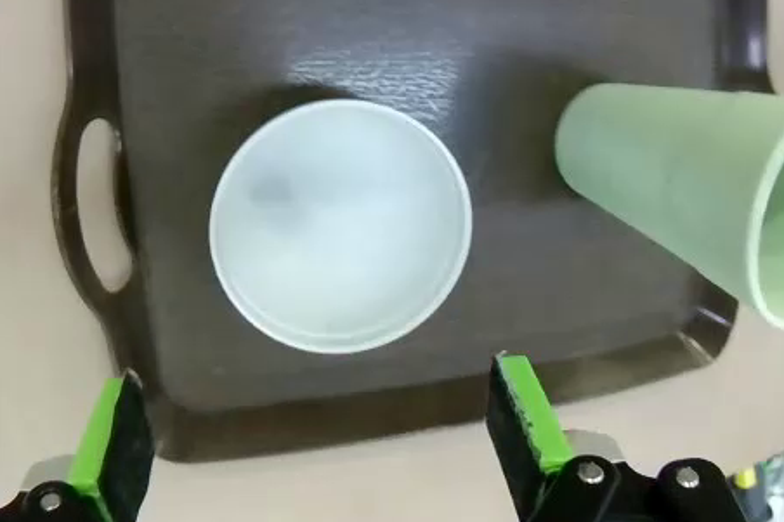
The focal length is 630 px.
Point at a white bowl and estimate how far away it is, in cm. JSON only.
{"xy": [340, 205], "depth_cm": 31.0}
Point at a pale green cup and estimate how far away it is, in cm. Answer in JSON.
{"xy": [757, 188], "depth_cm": 18.1}
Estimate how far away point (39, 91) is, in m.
0.281
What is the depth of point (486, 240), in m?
0.348
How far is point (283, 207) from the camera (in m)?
0.305
